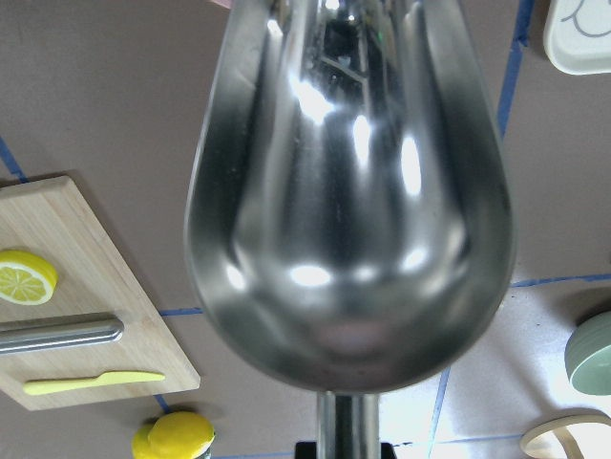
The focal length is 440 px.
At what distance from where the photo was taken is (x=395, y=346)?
98 mm

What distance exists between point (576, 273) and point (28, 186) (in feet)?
1.759

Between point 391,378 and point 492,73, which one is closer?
point 391,378

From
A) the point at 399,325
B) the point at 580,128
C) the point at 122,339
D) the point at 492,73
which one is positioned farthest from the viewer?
the point at 122,339

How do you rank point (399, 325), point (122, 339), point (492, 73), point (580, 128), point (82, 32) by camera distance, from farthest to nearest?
point (122, 339) → point (580, 128) → point (492, 73) → point (82, 32) → point (399, 325)

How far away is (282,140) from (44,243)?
0.369m

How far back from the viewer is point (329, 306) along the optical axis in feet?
0.313

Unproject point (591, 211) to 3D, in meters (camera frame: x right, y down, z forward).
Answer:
(0.269, -0.015, 0.416)

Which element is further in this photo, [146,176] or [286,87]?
[146,176]

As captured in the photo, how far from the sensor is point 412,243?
0.099 metres

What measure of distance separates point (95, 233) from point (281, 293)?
0.346 m

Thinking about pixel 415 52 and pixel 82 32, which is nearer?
pixel 415 52

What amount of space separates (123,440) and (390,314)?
0.746 m

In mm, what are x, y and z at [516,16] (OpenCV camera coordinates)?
(142, -142, 297)

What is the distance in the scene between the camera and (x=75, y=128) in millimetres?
339

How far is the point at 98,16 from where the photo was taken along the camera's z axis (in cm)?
28.7

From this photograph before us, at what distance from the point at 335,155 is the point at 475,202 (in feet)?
0.126

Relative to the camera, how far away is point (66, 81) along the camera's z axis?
314 millimetres

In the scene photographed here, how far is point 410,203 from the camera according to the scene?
100 mm

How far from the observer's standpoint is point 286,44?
111 mm

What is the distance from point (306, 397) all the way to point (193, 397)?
159mm

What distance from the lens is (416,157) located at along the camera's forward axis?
4.06 inches

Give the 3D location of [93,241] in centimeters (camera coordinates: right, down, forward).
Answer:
(-19.1, 1.2, 39.5)
